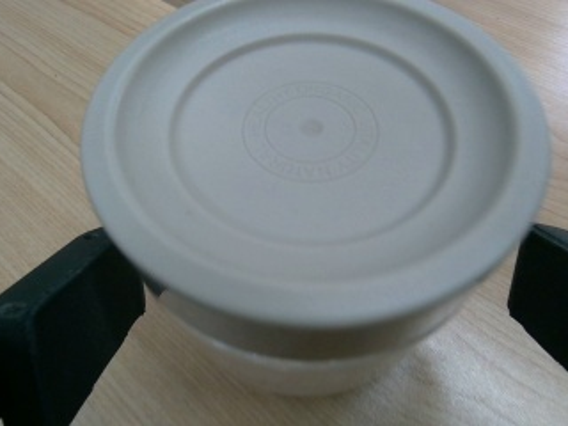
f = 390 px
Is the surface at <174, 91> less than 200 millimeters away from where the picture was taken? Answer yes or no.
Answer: yes
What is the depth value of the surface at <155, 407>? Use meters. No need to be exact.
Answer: Roughly 0.12 meters from the viewpoint.
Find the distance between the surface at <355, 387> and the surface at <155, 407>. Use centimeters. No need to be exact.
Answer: Roughly 6 centimeters in a straight line.
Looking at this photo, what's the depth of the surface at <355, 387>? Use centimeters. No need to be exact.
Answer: Depth: 12 centimeters.
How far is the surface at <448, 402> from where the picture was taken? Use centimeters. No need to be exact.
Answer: About 12 centimeters.
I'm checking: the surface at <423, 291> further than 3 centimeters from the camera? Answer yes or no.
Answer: yes
